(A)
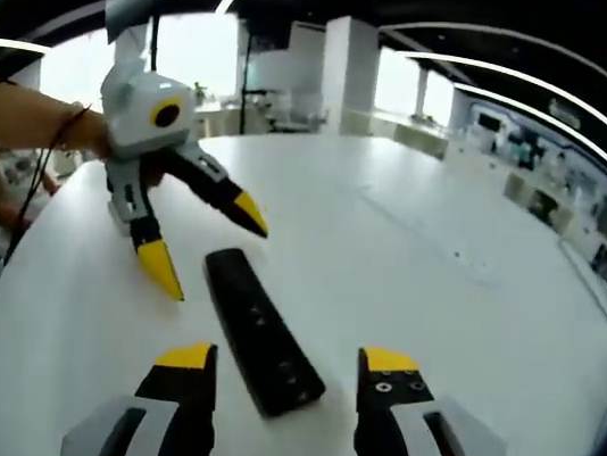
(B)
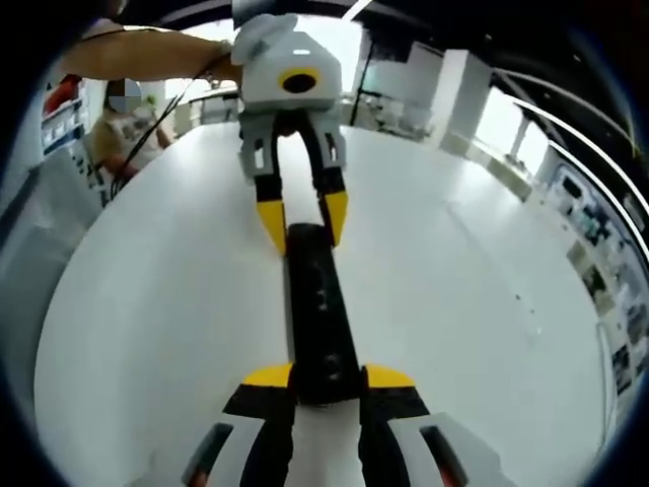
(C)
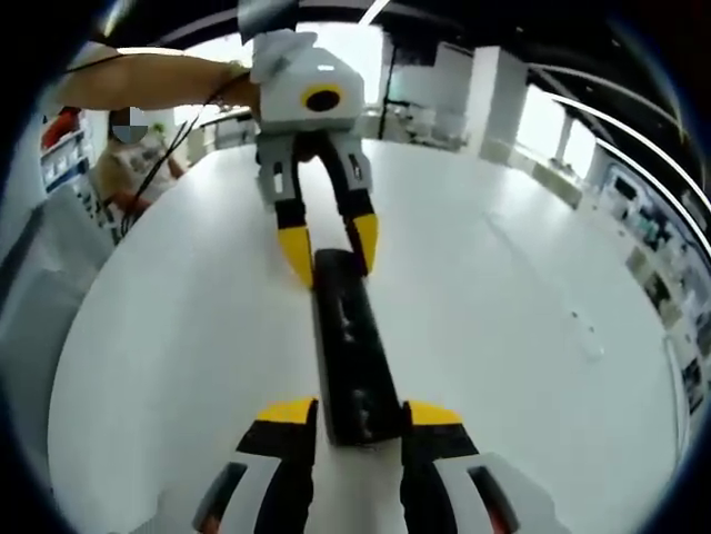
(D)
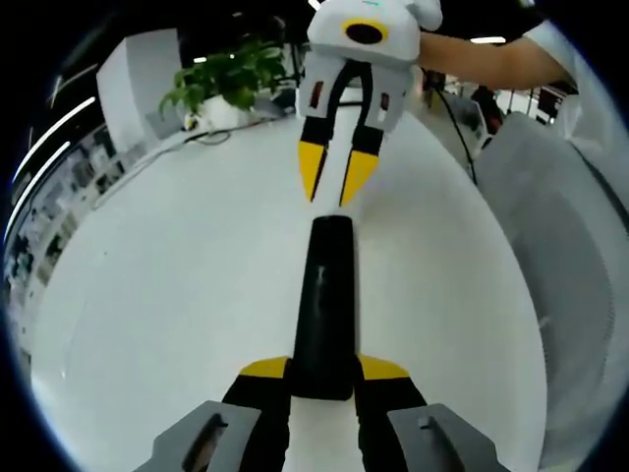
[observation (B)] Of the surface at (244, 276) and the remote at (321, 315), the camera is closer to the remote at (321, 315).
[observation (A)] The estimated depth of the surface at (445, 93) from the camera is 3.88 m.
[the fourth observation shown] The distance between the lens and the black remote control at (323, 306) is 0.14 m.
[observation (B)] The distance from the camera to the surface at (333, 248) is 0.20 m.
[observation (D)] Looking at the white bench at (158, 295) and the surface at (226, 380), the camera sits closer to the surface at (226, 380).
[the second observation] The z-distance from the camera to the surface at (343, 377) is 0.10 m.
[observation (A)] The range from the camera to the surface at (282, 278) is 0.22 m.
